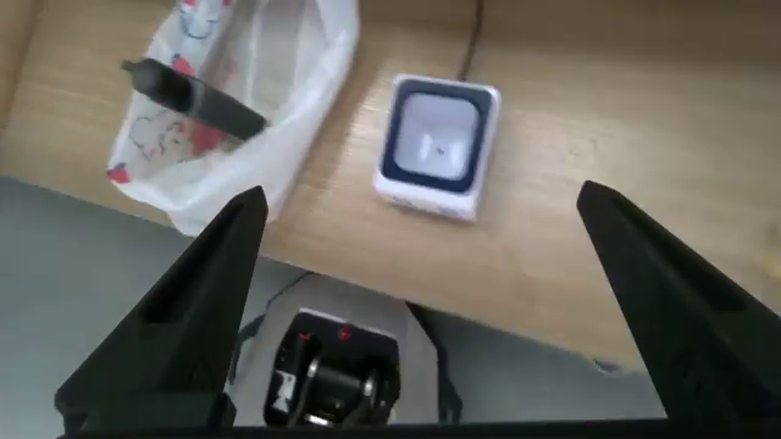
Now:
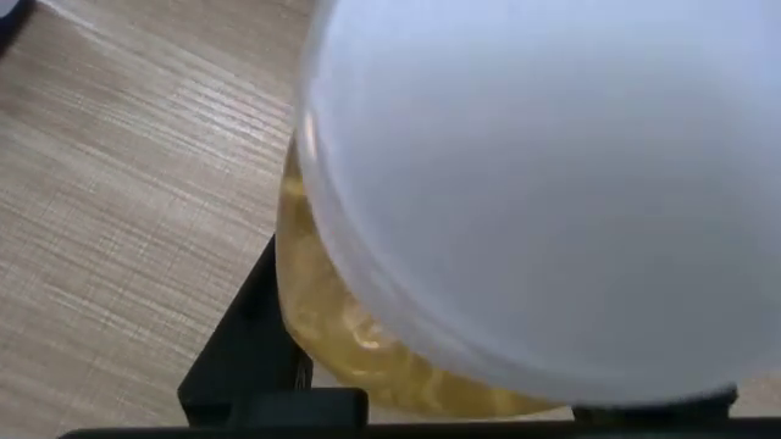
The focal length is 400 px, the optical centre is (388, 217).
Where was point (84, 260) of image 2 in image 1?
[559, 273]
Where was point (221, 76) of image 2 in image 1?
[599, 157]
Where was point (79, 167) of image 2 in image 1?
[538, 225]
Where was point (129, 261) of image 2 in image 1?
[584, 270]
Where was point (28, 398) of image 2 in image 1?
[557, 343]
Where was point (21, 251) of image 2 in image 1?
[525, 273]
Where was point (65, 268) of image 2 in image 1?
[551, 279]
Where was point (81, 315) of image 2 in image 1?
[568, 300]
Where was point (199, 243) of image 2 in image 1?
hidden
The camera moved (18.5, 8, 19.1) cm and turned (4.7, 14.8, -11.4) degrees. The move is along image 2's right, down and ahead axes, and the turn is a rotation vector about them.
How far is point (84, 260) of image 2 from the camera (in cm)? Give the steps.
In image 1: (559, 273)
Lens distortion: small
With the camera's turn undone = (559, 273) rotated by (-4.7, -14.8, 11.4) degrees = (433, 323)
Parallax in x = 433 - 84 = 349 px
Pixels from centre = 433 - 388 = 45 px
Depth = (focal length * move right - pixels from centre * move ahead) / parallax = (400 * 18.5 - 45 * 19.1) / 349 = (7400 - 859.5) / 349 = 6540.5 / 349 = 18.7 cm
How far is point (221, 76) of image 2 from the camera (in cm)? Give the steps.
In image 1: (599, 157)
Lens distortion: small
With the camera's turn undone = (599, 157) rotated by (-4.7, -14.8, 11.4) degrees = (484, 223)
Parallax in x = 484 - 221 = 263 px
Pixels from centre = 484 - 388 = 96 px
Depth = (focal length * move right - pixels from centre * move ahead) / parallax = (400 * 18.5 - 96 * 19.1) / 263 = (7400 - 1833.6) / 263 = 5566.4 / 263 = 21.2 cm
